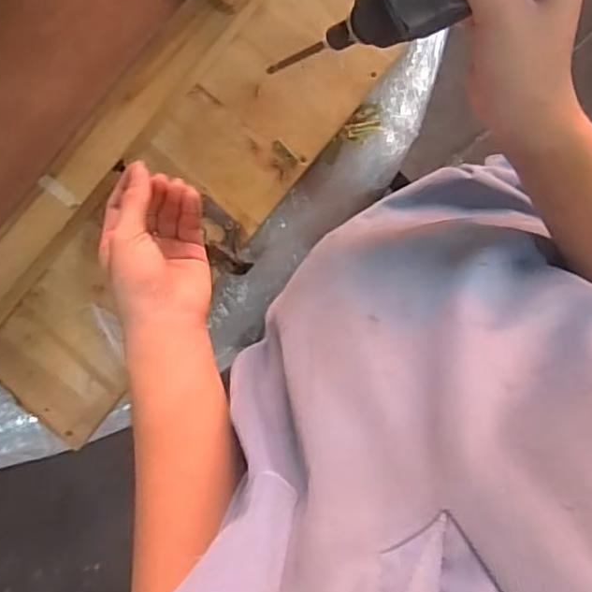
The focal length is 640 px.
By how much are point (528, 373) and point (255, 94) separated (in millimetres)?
442

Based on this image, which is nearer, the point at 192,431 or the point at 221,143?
the point at 192,431

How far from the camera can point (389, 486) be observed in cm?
24.1

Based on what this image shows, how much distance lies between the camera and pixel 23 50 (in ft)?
1.856

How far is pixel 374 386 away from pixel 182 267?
260 mm

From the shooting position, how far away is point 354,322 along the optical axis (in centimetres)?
35.5

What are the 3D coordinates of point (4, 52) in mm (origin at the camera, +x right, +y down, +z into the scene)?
(-256, -216, 566)

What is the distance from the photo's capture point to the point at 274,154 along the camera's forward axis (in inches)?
24.46

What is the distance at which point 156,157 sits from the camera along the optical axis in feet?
2.069

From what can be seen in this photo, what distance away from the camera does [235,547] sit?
0.823ft

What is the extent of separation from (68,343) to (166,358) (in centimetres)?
24.8

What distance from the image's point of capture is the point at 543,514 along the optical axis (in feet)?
0.622

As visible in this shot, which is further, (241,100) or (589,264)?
(241,100)

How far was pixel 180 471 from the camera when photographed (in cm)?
46.6

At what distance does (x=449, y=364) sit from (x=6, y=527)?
1.587m

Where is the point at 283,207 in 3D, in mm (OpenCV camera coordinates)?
(-11, -93, 653)

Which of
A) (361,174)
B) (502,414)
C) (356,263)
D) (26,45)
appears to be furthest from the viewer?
(361,174)

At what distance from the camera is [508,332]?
0.292 m

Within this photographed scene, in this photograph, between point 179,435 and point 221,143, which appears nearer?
point 179,435

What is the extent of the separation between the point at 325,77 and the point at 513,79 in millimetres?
294

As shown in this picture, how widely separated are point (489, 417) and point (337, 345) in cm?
11.2

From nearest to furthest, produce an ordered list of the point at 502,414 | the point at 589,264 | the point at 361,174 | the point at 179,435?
the point at 502,414, the point at 589,264, the point at 179,435, the point at 361,174

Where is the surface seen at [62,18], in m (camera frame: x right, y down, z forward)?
(-0.207, -0.248, 0.562)
